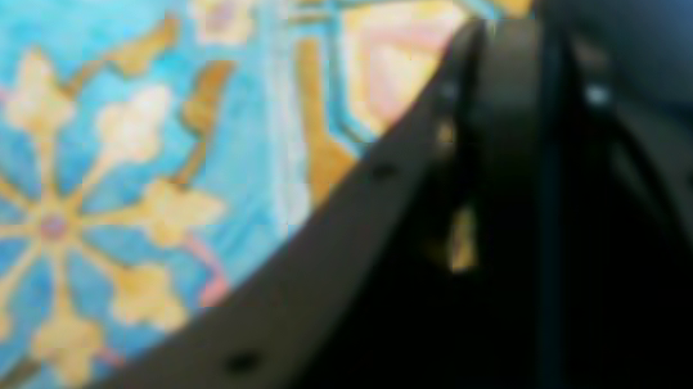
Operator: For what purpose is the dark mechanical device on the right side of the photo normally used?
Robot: Grasping and holding objects
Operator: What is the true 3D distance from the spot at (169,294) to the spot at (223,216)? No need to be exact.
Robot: Best guess: 2 centimeters.
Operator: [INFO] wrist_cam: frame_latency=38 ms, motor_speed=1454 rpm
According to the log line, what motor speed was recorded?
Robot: 1454 rpm
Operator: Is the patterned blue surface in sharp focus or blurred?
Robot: The patterned blue surface is blurred.
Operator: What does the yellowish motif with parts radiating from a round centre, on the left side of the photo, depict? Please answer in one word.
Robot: Flower
